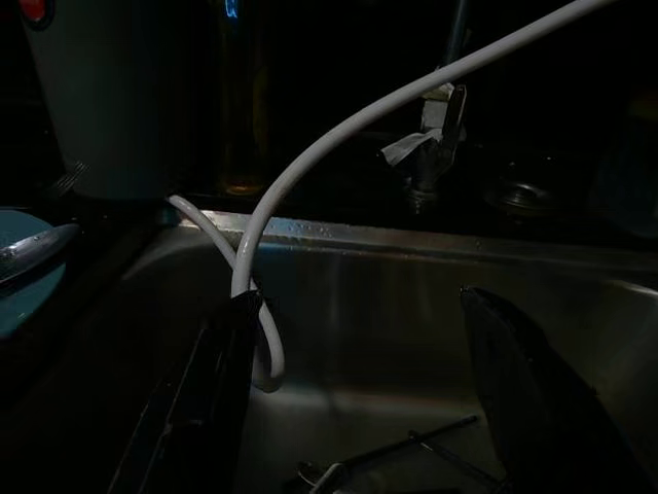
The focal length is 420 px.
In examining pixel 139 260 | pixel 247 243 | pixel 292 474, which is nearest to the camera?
pixel 247 243

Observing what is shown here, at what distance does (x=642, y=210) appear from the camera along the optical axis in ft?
1.336

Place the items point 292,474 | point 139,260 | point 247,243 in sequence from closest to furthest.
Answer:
point 247,243 → point 139,260 → point 292,474

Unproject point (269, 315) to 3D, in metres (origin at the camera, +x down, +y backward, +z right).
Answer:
(0.064, -0.364, -0.052)

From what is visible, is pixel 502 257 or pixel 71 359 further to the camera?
pixel 502 257

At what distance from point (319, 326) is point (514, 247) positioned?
0.213 m

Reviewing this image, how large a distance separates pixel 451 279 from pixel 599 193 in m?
0.196

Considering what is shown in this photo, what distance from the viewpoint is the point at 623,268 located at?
0.400 m

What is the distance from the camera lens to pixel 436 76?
28.5 centimetres

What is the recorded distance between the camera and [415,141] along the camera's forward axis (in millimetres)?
394

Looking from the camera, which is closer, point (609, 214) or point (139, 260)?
point (139, 260)

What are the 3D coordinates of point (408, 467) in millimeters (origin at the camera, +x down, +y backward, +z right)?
(231, -421, 82)

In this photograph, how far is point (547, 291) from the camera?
40.4 centimetres

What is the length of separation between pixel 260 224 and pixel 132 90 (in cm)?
17.7

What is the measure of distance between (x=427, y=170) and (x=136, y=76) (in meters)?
0.274

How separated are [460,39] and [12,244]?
1.249 feet

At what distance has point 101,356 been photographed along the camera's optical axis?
0.296 m

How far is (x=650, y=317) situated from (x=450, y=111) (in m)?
0.274

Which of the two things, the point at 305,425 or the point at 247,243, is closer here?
the point at 247,243

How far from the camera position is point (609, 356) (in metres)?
0.414

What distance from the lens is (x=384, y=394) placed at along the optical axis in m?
0.473

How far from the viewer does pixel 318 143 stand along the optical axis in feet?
0.925

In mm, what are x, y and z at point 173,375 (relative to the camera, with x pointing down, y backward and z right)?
(25, -76, -29)
